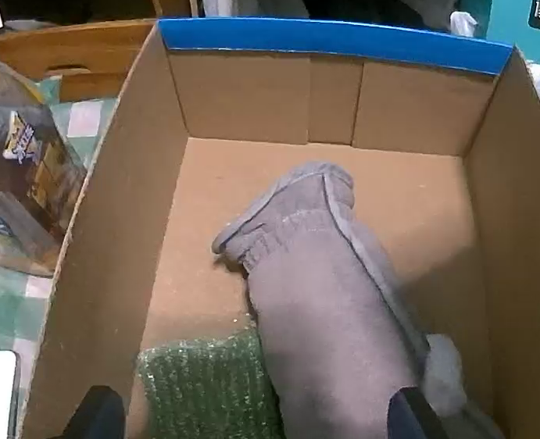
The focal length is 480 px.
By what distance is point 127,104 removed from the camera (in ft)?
0.804

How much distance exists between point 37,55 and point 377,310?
2.598 feet

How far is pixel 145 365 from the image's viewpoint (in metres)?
0.262

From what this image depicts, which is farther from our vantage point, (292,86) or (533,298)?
(292,86)

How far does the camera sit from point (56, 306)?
180mm

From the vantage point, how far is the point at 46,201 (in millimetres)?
247

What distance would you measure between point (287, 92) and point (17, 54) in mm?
689

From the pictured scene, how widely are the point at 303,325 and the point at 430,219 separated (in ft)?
0.463

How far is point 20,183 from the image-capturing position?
0.735 ft

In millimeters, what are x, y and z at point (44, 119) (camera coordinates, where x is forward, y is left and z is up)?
(239, 122, 57)

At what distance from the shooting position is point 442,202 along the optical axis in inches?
12.78

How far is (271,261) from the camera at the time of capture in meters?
0.245

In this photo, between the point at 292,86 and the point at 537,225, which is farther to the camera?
the point at 292,86

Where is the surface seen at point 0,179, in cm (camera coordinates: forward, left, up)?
(21.2, 13.4, 2.3)

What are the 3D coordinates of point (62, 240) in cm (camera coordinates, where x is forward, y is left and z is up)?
(27.0, 12.5, -1.1)

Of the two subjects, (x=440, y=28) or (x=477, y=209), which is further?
(x=440, y=28)

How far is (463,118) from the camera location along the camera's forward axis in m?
0.308

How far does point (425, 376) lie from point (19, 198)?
229mm

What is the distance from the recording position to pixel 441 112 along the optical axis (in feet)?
1.010

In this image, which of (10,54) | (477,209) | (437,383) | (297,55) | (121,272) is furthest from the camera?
(10,54)

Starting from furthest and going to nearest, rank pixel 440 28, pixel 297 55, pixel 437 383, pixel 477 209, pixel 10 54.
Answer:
1. pixel 10 54
2. pixel 440 28
3. pixel 477 209
4. pixel 297 55
5. pixel 437 383

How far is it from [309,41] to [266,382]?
19.8 cm

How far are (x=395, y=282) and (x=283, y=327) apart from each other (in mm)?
71
